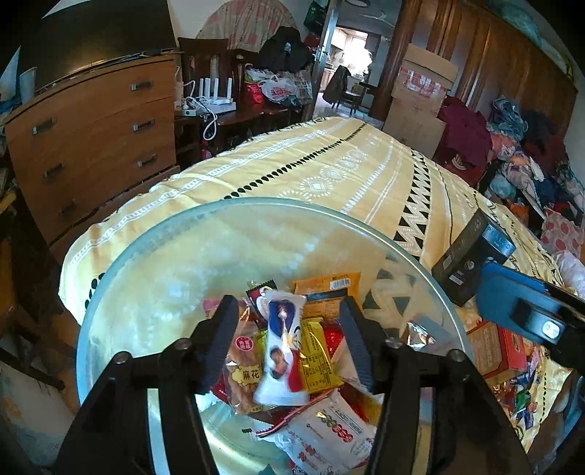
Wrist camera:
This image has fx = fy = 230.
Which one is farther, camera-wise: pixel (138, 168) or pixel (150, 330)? Pixel (138, 168).
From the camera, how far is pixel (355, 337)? 8.7 cm.
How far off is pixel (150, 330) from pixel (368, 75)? 499.9 cm.
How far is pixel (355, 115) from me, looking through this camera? 366.2 cm.
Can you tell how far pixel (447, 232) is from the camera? 55.3 cm.
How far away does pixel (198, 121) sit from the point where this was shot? 100.5 cm.
